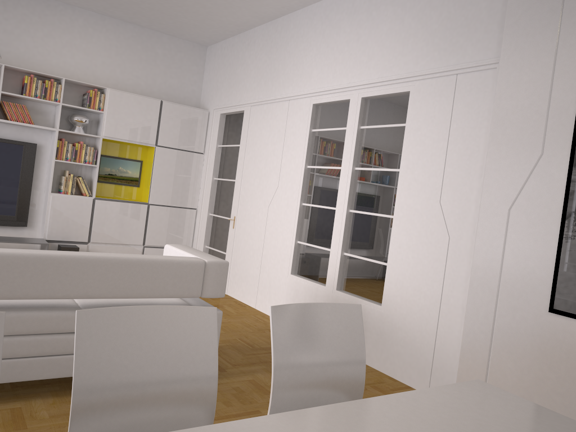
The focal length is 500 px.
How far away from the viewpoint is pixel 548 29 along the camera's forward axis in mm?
3102

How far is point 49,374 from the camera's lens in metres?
2.89

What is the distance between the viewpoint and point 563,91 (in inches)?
118

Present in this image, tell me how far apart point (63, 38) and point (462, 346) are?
241 inches

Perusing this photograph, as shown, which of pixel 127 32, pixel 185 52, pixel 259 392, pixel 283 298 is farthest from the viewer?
pixel 185 52

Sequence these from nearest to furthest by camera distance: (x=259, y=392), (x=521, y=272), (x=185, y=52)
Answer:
(x=521, y=272) < (x=259, y=392) < (x=185, y=52)

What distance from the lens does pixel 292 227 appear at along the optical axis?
17.8 ft

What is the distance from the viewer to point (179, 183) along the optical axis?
7.25m

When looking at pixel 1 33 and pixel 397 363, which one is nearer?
pixel 397 363

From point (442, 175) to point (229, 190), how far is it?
167 inches

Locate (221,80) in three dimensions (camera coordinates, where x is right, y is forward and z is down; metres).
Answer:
(-0.96, 7.21, -1.81)

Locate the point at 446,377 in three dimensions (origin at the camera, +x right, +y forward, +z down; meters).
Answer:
(1.16, 3.65, 1.26)

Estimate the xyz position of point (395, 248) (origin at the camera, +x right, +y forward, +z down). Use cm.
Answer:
(90, 418, 36)

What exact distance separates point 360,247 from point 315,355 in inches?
104

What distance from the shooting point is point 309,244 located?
521cm

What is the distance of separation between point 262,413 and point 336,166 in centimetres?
260

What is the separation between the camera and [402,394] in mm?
1724

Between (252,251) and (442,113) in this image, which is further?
(252,251)

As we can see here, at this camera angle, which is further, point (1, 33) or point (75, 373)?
point (1, 33)

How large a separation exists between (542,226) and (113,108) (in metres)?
5.48

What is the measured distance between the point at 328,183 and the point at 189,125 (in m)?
3.03

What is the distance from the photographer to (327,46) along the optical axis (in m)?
5.22

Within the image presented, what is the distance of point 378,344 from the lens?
4.23 metres
